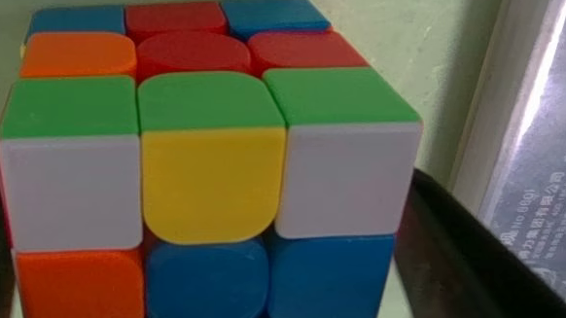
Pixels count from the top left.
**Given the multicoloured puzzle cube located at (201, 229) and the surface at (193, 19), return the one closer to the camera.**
multicoloured puzzle cube located at (201, 229)

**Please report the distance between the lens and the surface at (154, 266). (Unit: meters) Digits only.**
0.085

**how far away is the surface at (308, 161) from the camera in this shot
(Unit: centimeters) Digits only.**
8.3

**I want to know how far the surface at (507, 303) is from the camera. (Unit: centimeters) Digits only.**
8.8

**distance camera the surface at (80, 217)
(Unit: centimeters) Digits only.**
7.8

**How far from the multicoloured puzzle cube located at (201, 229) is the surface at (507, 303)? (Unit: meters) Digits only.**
0.041

